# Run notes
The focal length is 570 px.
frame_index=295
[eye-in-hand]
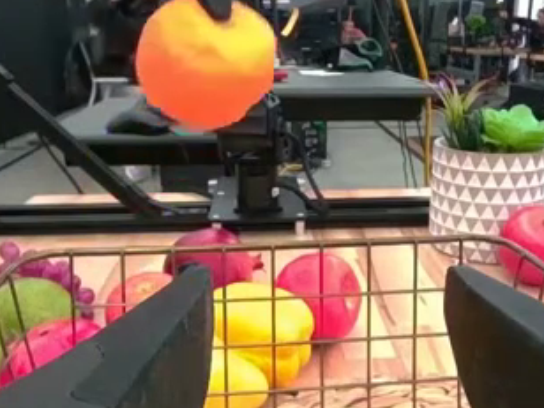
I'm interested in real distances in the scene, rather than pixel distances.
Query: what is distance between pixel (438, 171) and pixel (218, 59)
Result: about 41.8 centimetres
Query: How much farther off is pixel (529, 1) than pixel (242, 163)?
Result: about 442.5 centimetres
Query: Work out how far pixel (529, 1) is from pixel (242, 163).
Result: about 536.0 centimetres
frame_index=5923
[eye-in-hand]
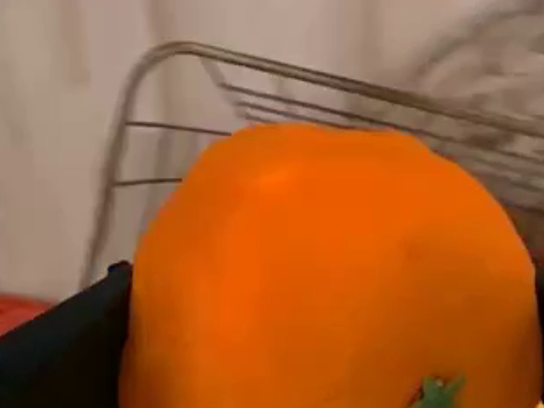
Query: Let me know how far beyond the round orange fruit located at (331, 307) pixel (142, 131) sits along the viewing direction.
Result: about 28.2 centimetres
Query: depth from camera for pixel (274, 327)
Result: about 7.6 centimetres
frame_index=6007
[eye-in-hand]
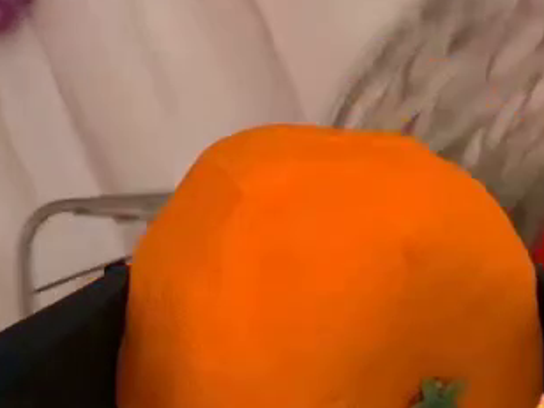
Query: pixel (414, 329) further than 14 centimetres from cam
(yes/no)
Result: no
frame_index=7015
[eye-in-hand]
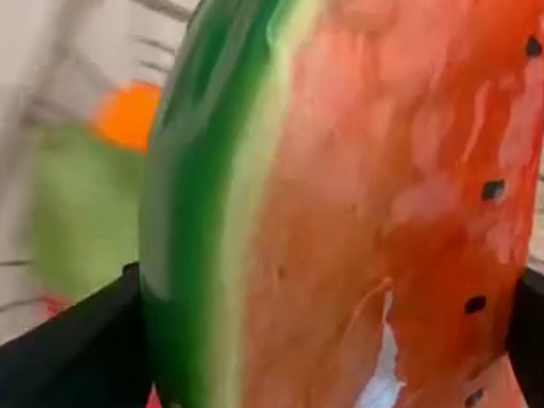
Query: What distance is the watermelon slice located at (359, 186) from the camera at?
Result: about 6.9 centimetres
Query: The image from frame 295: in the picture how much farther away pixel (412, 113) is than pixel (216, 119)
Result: about 78.7 centimetres
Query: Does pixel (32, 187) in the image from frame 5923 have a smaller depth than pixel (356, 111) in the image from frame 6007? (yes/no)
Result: no
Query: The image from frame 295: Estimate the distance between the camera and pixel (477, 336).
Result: about 9.2 centimetres
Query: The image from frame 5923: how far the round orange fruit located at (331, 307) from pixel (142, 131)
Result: about 30.1 centimetres
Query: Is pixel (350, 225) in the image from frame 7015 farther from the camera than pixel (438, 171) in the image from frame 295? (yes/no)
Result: no
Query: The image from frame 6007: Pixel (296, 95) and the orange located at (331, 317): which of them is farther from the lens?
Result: pixel (296, 95)
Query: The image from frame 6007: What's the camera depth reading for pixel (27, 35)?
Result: about 36.0 centimetres
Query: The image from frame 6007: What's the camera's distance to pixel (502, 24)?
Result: about 27.9 centimetres
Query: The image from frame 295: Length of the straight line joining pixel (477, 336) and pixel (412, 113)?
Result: about 105.5 centimetres
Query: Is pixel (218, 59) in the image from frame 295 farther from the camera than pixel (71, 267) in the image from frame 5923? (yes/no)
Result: no
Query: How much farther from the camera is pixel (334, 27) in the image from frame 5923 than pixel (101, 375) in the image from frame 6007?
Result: 24.5 centimetres
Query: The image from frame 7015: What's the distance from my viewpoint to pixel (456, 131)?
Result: about 7.4 centimetres
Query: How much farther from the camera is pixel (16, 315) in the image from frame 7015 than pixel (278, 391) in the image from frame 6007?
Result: 29.3 centimetres
